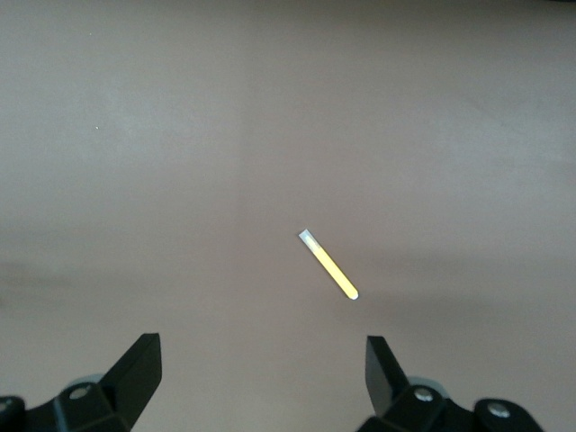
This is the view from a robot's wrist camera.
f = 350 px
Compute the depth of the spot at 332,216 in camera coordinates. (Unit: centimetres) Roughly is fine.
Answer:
53 cm
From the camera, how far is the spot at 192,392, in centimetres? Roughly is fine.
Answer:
57 cm
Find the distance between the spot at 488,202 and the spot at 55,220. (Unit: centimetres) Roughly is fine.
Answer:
66 cm
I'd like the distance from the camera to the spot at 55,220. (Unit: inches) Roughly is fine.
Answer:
21 in
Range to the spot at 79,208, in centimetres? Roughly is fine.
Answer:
53 cm
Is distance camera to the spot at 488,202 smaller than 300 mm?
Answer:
No
